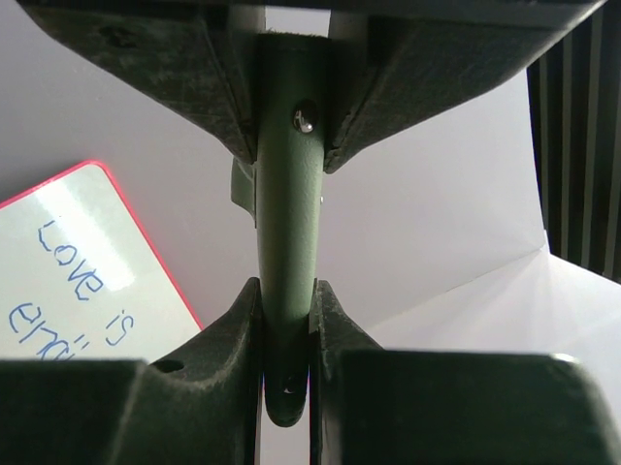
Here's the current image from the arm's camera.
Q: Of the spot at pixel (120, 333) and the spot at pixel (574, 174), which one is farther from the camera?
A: spot at pixel (574, 174)
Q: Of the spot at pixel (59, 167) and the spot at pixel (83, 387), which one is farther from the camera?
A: spot at pixel (59, 167)
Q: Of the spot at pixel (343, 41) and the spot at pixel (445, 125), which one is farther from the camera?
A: spot at pixel (445, 125)
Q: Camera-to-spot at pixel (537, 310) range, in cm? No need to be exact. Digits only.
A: 76
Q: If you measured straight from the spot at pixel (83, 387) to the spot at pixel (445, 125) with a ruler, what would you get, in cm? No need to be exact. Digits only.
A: 74
